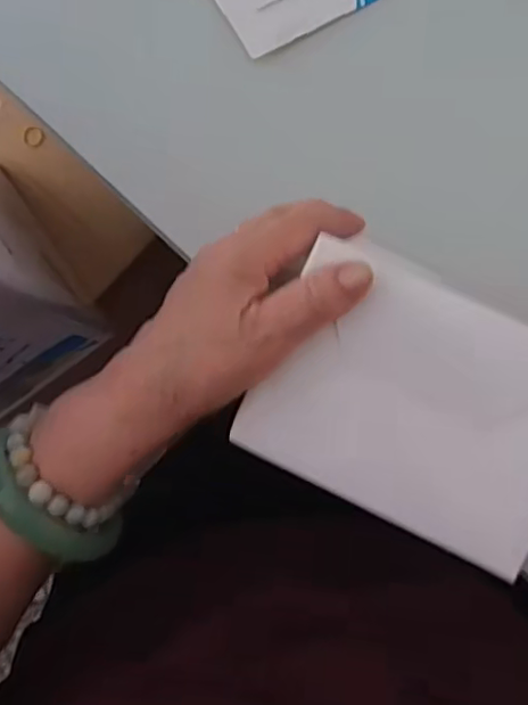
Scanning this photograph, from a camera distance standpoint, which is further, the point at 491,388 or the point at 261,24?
the point at 261,24

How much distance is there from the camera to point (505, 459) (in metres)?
0.307

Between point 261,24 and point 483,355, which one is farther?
point 261,24

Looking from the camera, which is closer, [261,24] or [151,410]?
[151,410]

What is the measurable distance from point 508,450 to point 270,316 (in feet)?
0.403

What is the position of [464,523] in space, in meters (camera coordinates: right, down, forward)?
(0.089, 0.074, 0.309)

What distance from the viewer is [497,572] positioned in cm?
30.6

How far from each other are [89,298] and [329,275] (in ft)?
1.346

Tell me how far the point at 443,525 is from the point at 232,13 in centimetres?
32.2

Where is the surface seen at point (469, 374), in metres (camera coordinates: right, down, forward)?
(0.093, 0.009, 0.308)

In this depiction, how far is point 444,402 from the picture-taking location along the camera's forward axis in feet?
1.018

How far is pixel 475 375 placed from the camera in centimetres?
30.8

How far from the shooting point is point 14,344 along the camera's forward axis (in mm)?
477

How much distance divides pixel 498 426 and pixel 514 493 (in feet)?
0.096

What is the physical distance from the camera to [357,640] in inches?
12.78

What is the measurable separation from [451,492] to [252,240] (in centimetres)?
14.6

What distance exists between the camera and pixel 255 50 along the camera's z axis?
403 millimetres

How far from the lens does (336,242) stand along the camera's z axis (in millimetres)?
307

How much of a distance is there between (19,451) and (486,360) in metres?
0.211

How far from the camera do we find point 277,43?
0.407 m

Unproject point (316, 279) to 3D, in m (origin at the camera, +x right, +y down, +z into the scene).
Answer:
(0.023, -0.032, 0.289)
